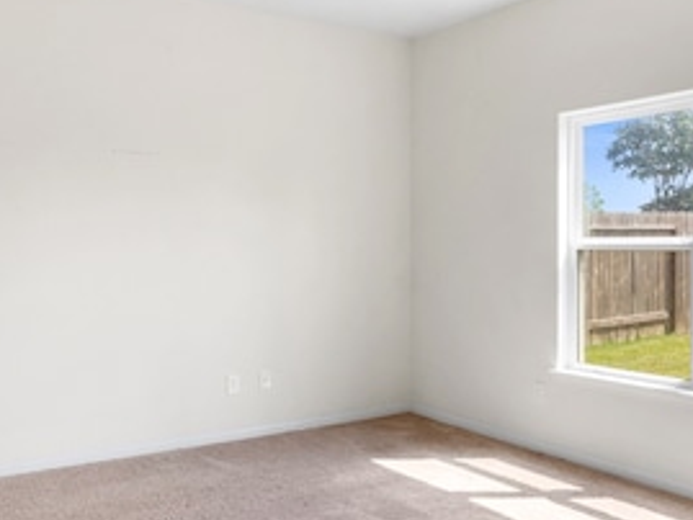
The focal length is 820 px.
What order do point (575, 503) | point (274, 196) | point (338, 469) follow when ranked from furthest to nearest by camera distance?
point (274, 196)
point (338, 469)
point (575, 503)

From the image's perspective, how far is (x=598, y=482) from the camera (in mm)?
4085

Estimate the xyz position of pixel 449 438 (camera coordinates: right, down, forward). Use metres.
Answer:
(0.66, 1.12, 5.07)

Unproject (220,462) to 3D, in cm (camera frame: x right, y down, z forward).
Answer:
(-68, 113, 471)

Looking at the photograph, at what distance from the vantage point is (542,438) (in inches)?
185

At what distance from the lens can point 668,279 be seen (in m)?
4.09

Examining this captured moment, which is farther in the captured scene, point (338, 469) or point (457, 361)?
point (457, 361)

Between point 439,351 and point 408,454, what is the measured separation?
3.33 ft

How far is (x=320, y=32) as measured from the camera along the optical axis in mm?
5497

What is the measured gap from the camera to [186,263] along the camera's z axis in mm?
5060

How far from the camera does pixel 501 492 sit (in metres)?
4.00

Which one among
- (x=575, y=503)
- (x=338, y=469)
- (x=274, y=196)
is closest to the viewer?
(x=575, y=503)

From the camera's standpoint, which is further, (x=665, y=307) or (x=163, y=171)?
(x=163, y=171)

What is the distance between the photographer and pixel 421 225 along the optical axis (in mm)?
5753

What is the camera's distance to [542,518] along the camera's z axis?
11.8 feet

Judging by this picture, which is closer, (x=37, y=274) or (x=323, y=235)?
(x=37, y=274)

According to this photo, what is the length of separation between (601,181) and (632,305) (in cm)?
73

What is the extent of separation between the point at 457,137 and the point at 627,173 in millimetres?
1355

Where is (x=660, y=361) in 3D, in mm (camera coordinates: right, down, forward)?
(1646, 532, 4117)

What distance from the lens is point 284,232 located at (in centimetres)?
539

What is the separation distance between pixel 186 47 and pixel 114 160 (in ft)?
2.67

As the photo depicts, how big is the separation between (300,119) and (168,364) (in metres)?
1.75

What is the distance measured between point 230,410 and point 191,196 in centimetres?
133
